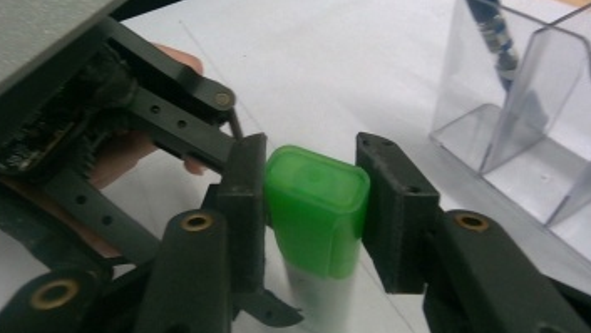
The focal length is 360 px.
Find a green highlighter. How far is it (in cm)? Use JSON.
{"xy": [317, 186], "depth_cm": 8.4}
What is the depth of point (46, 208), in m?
0.113
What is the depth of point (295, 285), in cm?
11.8
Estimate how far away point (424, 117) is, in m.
0.253
